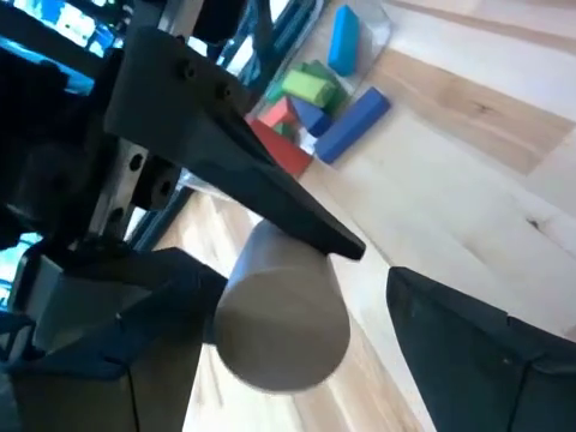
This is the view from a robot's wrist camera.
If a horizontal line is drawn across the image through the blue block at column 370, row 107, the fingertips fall below it.
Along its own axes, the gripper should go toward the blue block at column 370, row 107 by 0.083 meters to the right and 0.033 meters up.
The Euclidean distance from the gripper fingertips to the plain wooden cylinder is 0.028 meters.
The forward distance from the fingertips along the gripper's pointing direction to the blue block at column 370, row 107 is 0.251 meters.
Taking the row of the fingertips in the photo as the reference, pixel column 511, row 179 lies above it.
